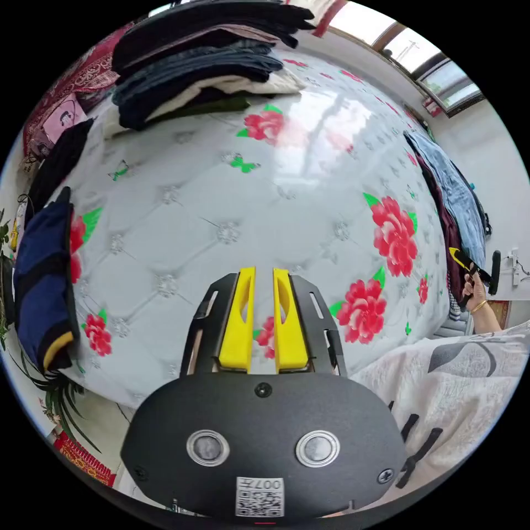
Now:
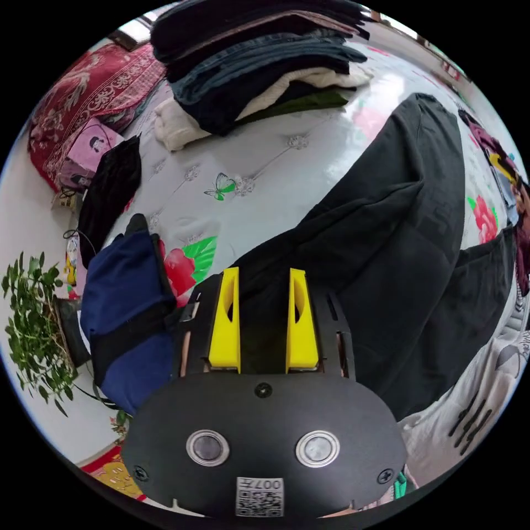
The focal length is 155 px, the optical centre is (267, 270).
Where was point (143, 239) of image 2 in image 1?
[62, 205]
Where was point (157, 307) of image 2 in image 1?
[54, 255]
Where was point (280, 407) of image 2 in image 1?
on the gripper
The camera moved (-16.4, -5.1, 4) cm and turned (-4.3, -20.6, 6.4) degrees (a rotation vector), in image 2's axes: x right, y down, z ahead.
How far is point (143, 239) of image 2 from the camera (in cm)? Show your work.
Match in image 1: (62, 205)
Lens distortion: too large to triangulate
Depth by eye ~ 21.1 cm
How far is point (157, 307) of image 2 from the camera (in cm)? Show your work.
Match in image 1: (54, 255)
Lens distortion: too large to triangulate
Depth by eye ~ 18.7 cm
